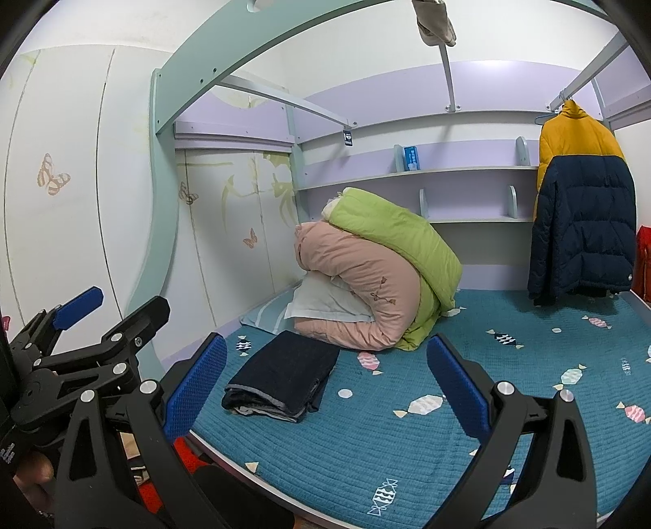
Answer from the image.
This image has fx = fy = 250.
Query: Would you say the point at (x=365, y=477) is behind the point at (x=268, y=327), depth-wise, from the camera's view?
Result: no
Query: Please tell me the depth of the point at (x=271, y=314) as seen from the camera. A rough figure will do.
Result: 111 cm
Query: Guess how far the point at (x=319, y=275) is from the lens. A rough figure will do.
Result: 101 cm
